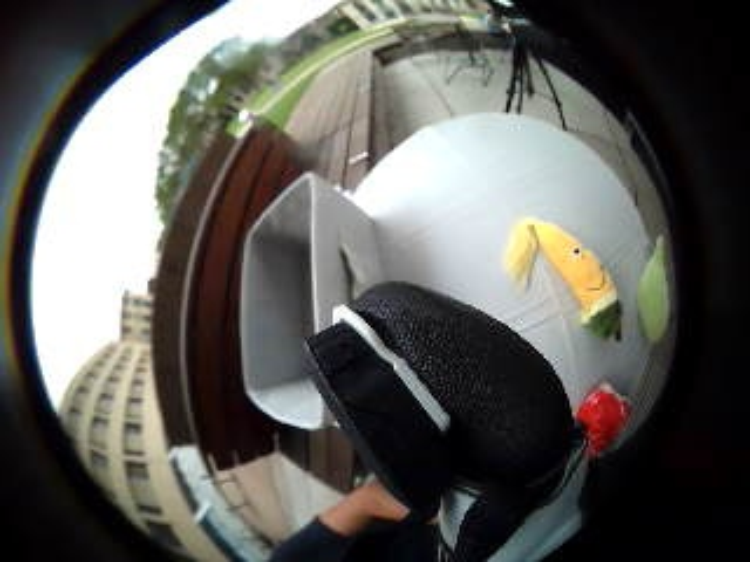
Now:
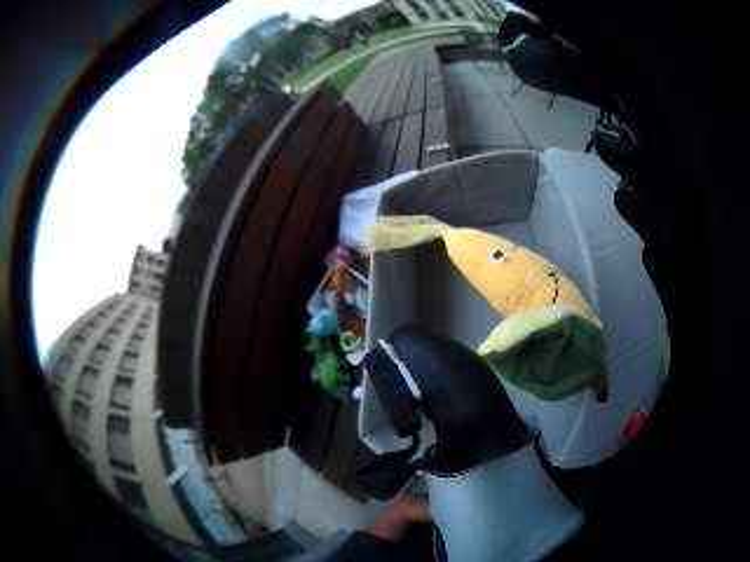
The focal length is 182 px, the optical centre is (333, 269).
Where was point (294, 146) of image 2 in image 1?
[236, 185]
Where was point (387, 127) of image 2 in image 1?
[323, 144]
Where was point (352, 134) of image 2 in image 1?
[290, 160]
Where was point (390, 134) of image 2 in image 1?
[324, 152]
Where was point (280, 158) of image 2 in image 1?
[225, 198]
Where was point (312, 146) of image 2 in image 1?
[253, 181]
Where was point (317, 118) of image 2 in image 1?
[255, 154]
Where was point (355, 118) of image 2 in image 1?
[291, 144]
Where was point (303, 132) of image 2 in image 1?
[243, 170]
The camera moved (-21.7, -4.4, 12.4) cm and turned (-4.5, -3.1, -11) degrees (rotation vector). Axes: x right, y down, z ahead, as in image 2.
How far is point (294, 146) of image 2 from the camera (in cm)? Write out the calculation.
In image 1: (236, 185)
Lens distortion: too large to triangulate
Depth ≈ 80.4 cm
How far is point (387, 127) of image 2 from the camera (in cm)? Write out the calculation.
In image 1: (323, 144)
Lens distortion: too large to triangulate
Depth ≈ 107.4 cm
